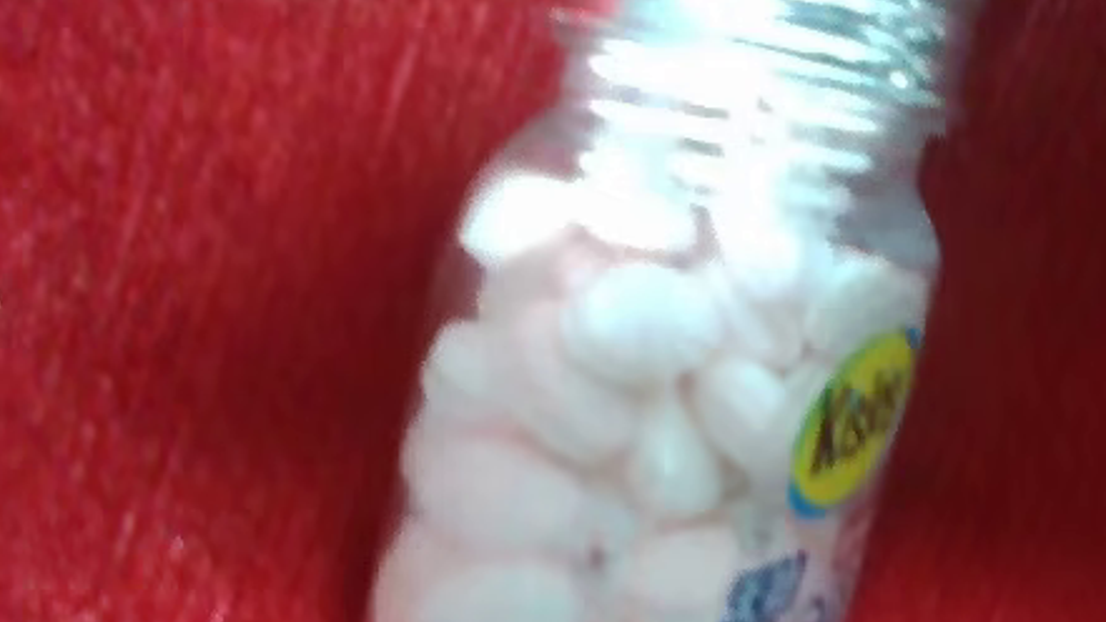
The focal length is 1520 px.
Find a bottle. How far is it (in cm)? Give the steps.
Position in the image: (683, 279)
Endpoints: (419, 382), (874, 496)
Apparent span = √((874 - 419)² + (496 - 382)²) = 469 px
True span ≈ 3.8 cm
Distance = focal length × true span / apparent span = 1520 × 3.8 / 469 = 12.3 cm
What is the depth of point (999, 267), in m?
0.140
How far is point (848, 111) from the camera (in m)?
0.115
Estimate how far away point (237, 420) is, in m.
0.138
